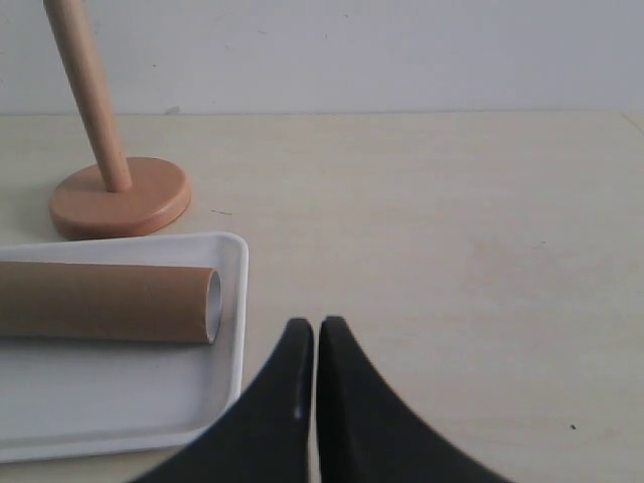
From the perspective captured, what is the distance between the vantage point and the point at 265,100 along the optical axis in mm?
646

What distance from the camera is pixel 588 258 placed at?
1.297 feet

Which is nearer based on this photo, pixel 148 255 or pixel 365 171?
pixel 148 255

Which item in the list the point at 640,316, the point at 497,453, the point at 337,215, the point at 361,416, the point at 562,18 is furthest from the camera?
the point at 562,18

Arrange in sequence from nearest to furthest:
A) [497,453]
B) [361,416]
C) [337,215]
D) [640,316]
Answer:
[361,416], [497,453], [640,316], [337,215]

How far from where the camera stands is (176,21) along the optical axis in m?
0.589

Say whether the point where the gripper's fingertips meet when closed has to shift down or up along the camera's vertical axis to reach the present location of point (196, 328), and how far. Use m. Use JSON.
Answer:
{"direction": "down", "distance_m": 0.034}

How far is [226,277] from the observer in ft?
1.247

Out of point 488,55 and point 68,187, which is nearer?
point 68,187

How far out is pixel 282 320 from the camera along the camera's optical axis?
1.128 feet

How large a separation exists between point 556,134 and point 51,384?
0.562 metres

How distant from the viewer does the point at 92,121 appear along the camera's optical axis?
39.3cm

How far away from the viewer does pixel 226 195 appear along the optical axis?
1.590 ft

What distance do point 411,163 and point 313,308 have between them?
24.3cm

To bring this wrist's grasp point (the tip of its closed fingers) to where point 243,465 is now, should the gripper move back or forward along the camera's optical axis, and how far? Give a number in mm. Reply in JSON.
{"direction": "back", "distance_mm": 59}

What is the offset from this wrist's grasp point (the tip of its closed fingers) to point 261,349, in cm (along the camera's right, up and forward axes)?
(-3.8, -5.2, 20.2)

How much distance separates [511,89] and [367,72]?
181 millimetres

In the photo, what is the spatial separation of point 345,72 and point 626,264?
0.378 meters

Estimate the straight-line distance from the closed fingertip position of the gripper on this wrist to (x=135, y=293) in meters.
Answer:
0.213

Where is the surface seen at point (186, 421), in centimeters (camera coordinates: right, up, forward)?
(-7.5, -11.2, 28.0)

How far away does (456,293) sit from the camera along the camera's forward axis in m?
0.364

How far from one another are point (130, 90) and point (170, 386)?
46.1cm

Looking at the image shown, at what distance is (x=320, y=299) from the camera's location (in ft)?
1.186

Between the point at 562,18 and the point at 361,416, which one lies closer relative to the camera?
the point at 361,416

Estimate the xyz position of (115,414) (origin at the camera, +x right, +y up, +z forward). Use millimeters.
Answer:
(-117, -110, 285)

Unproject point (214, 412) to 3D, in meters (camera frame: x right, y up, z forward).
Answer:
(-0.060, -0.109, 0.285)

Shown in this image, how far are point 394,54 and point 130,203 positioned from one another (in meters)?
0.358
